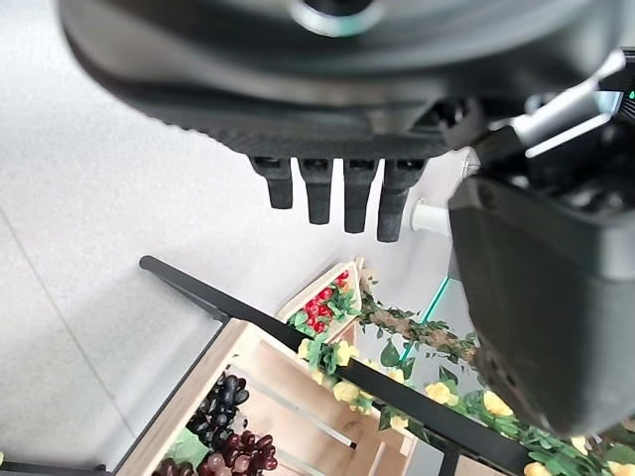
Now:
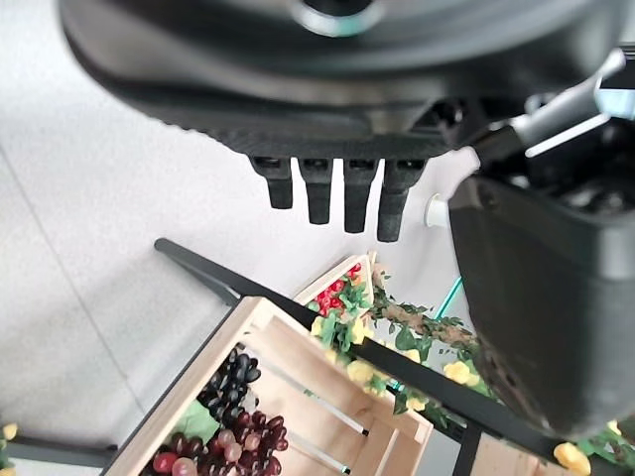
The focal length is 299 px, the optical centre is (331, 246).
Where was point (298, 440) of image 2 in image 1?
[286, 457]
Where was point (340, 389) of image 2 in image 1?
[328, 405]
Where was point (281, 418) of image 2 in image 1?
[270, 438]
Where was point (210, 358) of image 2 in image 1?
[199, 384]
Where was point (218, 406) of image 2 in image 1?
[207, 430]
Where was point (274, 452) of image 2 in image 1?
[263, 472]
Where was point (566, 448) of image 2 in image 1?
[535, 469]
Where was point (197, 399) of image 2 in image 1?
[187, 426]
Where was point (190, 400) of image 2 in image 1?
[180, 428]
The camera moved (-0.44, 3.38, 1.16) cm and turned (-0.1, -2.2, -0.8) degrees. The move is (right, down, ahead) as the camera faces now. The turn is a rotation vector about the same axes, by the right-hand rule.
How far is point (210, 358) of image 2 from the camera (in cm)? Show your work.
Same point in image 1: (199, 384)
Lens distortion: small
With the camera's turn undone = (199, 384) rotated by (0.1, 2.2, 0.8) degrees = (211, 379)
Shift in y = 379 - 358 = 21 px
Pixels from centre = 379 - 246 = 133 px
Depth = (focal length · move down - pixels from centre · move ahead) / shift = (299 · 3.38 - 133 · 1.16) / 21 = (1010.62 - 154.28) / 21 = 856.34 / 21 = 40.8 cm
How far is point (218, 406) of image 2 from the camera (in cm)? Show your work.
Same point in image 1: (207, 430)
Lens distortion: small
With the camera's turn undone = (207, 430) rotated by (0.1, 2.2, 0.8) degrees = (218, 425)
Shift in y = 425 - 406 = 19 px
Pixels from centre = 425 - 246 = 179 px
Depth = (focal length · move down - pixels from centre · move ahead) / shift = (299 · 3.38 - 179 · 1.16) / 19 = (1010.62 - 207.64) / 19 = 802.98 / 19 = 42.3 cm
